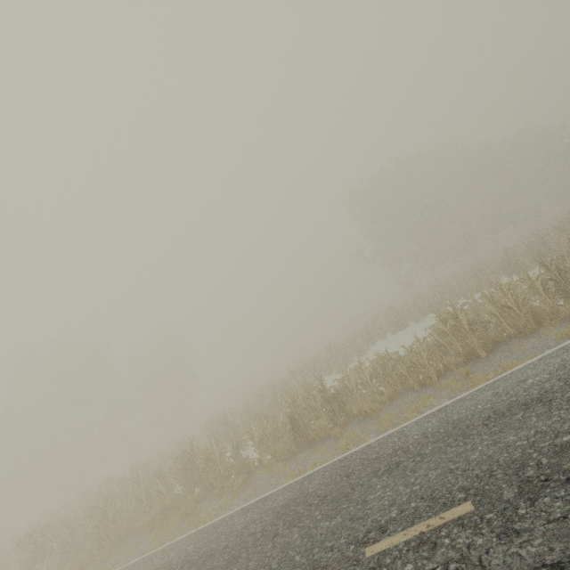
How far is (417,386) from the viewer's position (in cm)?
980

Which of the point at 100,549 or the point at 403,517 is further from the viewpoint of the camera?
the point at 100,549

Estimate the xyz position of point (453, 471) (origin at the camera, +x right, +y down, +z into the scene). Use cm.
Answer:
(295, 326, 498)

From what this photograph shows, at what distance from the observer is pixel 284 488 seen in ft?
26.1

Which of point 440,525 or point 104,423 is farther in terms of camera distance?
point 104,423

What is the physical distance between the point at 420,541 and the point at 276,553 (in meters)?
2.94

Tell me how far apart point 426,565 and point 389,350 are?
18664 mm

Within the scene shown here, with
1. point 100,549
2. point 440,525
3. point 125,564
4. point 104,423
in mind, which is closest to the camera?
point 440,525

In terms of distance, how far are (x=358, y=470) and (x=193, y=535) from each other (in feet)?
17.9

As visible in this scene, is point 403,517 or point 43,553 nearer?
point 403,517

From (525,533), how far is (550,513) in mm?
410

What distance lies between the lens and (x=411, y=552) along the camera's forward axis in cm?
397

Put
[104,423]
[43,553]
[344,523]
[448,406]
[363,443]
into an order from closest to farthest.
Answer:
[344,523] → [448,406] → [363,443] → [43,553] → [104,423]

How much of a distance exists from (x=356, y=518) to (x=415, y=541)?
134 centimetres

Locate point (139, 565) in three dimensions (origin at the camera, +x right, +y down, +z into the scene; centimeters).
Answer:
(-426, 819, 834)

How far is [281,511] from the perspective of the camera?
6816 millimetres

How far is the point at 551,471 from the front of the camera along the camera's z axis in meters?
3.97
